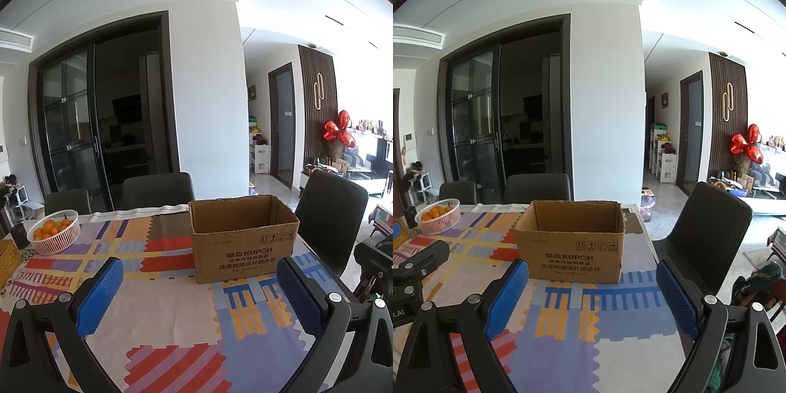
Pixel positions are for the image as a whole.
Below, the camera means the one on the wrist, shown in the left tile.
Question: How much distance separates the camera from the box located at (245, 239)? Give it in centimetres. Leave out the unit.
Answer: 35.3

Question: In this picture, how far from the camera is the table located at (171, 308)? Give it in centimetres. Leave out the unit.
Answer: 34.3

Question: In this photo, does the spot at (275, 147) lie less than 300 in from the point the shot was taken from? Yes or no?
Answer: yes

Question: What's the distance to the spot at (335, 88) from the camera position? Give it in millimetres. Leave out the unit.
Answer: 1850

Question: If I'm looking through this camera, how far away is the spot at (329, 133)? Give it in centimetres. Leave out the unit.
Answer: 202.6

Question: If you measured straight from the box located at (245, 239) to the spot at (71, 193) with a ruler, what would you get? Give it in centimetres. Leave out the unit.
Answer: 92.8

